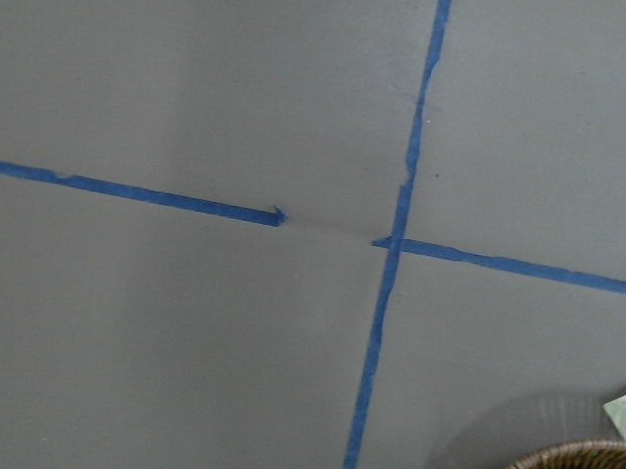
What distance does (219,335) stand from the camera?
0.357 m

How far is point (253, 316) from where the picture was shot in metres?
0.357

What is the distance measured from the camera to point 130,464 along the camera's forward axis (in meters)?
0.355

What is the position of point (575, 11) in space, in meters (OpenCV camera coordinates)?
(0.203, -0.173, 0.360)

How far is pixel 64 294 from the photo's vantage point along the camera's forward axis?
0.360m

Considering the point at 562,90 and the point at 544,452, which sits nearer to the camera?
the point at 544,452

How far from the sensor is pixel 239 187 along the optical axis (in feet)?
1.181

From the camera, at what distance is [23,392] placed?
358 mm

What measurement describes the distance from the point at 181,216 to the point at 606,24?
1.185 feet

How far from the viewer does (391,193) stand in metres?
0.358

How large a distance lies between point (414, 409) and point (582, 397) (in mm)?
127

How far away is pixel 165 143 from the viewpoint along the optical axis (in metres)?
0.362

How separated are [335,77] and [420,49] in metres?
0.069

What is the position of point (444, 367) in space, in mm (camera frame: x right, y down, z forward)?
(100, 101, 354)

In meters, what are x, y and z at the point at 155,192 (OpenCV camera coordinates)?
(-0.122, -0.033, 0.361)

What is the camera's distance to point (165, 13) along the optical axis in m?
0.365

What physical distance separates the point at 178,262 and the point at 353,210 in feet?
0.463

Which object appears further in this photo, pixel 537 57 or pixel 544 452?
pixel 537 57

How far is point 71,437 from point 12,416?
49mm

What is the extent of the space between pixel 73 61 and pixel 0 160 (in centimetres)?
9.7
